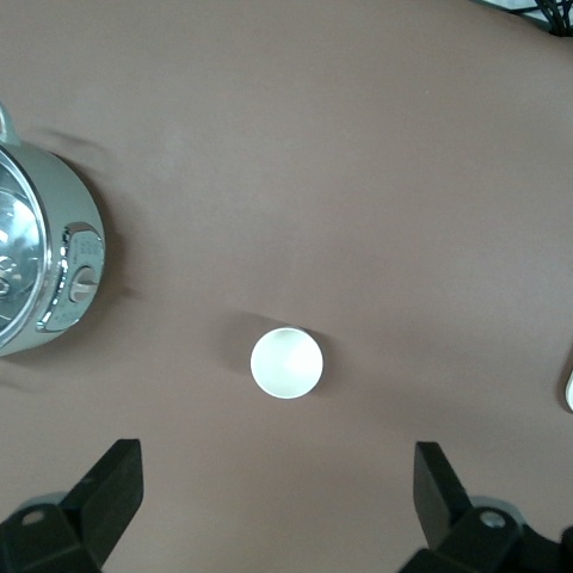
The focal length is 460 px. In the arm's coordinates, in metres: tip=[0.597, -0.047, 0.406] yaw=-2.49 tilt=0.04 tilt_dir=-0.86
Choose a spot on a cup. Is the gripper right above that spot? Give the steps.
Cup: at (285, 358)
Where the gripper would land: (298, 335)
Error right in the image ≈ -0.014 m
Error up in the image ≈ -0.025 m
Image right, in the arm's axes = (cos(yaw), sin(yaw)) = (cos(-2.49), sin(-2.49)) = (-0.795, -0.606)
Image up, in the arm's axes = (-sin(yaw), cos(yaw)) = (0.606, -0.795)
Move = error right × image right + error up × image up = -0.014 × (-0.795, -0.606) + (-0.025) × (0.606, -0.795) = (-0.004, 0.028) m
New position = tip + move = (0.597, -0.047) + (-0.004, 0.028) = (0.593, -0.019) m
Length of the move = √((-0.004)² + 0.028²) = 0.028 m
Lined up (within 0.02 m)? 0.028 ≥ 0.02, so no
